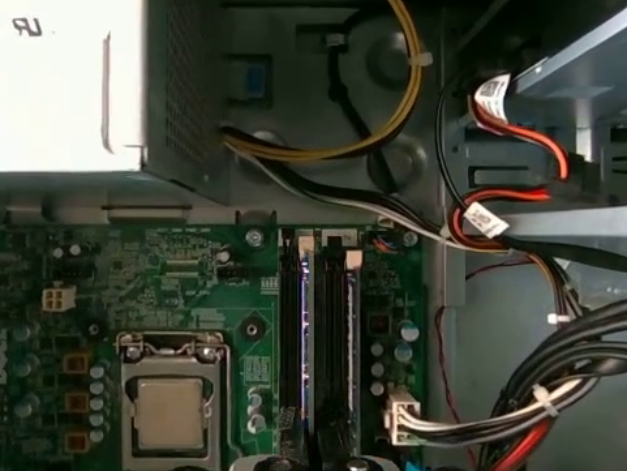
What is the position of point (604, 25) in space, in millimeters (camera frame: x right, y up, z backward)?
(75, 55, -138)

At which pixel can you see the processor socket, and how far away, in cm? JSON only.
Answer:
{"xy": [171, 414], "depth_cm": 23.4}

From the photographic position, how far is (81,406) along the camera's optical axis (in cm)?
23.1

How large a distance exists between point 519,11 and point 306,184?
0.108m

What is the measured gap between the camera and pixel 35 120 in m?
0.098

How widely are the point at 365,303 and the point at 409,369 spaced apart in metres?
0.036

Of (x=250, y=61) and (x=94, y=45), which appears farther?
(x=250, y=61)

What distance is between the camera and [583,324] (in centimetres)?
19.3

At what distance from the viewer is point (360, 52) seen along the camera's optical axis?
0.835ft

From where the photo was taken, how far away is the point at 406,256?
9.69 inches

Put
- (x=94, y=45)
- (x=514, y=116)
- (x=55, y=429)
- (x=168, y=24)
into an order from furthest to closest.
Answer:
(x=55, y=429)
(x=514, y=116)
(x=168, y=24)
(x=94, y=45)

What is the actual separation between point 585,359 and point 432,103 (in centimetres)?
13.3

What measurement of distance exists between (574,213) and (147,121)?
11.1 centimetres

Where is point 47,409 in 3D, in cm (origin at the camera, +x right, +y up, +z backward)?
(-12.6, -8.2, -23.6)

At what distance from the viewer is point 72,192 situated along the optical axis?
16.4 cm

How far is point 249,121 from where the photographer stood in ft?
0.826

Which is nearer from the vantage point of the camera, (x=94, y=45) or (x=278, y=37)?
(x=94, y=45)

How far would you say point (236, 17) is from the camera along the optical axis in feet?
0.825
